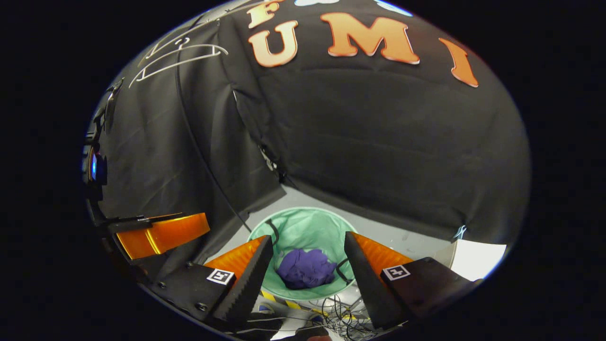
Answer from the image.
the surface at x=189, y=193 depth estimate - 76.6 centimeters
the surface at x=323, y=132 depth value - 75.8 centimeters
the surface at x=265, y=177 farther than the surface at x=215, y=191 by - 32.2 centimeters
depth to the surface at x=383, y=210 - 87.4 centimeters
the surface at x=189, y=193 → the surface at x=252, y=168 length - 53.7 centimeters
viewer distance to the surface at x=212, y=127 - 84.4 centimeters
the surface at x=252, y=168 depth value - 114.5 centimeters
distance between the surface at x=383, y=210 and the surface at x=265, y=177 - 94.8 centimeters
